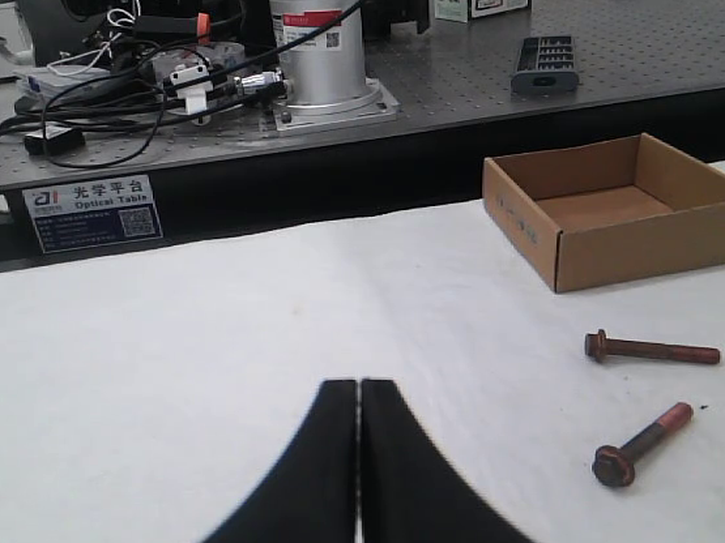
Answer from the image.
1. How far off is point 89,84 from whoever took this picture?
29.7 in
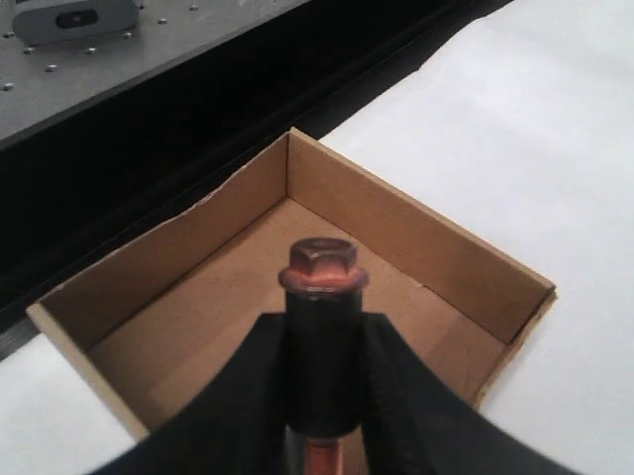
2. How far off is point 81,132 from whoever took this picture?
10.2 in
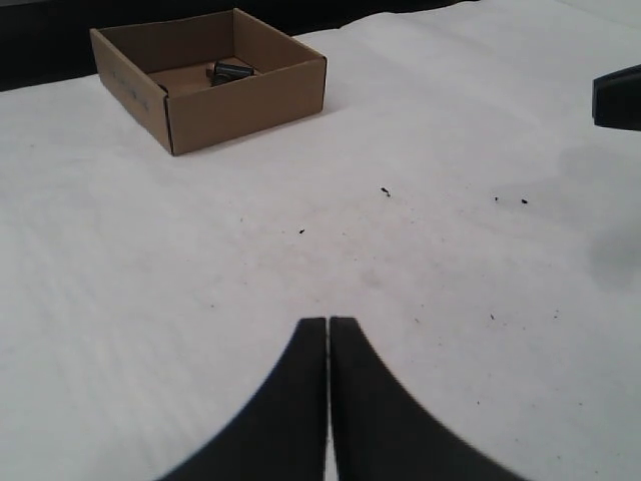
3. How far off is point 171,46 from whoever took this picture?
19.0 in
